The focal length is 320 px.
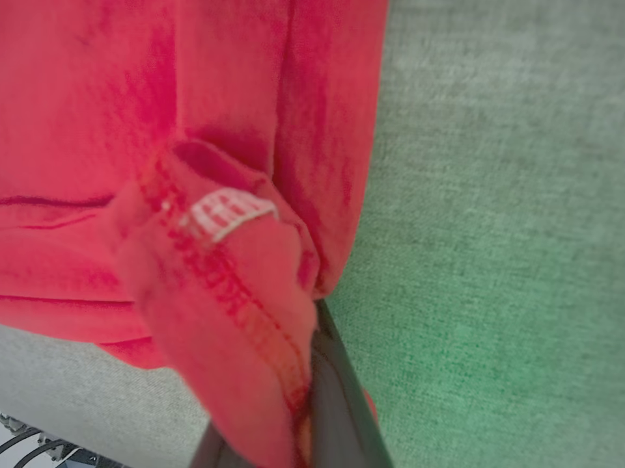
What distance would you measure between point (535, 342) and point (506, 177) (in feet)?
0.126

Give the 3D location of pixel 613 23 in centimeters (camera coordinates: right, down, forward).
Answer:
(5.1, -3.6, 5.4)

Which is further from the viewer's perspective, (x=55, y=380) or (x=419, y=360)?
(x=55, y=380)

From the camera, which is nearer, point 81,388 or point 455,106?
point 455,106

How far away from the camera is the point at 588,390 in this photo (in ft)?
0.244

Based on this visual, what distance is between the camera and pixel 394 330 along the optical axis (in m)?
0.083

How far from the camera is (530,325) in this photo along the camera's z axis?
0.073 metres

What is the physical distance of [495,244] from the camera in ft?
0.224

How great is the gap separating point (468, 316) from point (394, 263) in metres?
0.021

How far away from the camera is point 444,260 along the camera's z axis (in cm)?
7.3

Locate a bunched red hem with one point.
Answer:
(219, 286)

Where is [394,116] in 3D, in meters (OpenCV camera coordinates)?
(0.016, -0.024, 0.065)

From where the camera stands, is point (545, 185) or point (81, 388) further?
point (81, 388)

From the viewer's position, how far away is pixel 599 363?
0.235 ft

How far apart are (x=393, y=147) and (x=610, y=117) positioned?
0.037 meters

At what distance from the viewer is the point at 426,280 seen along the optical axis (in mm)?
76

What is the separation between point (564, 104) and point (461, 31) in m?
0.023

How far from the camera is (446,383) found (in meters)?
0.084
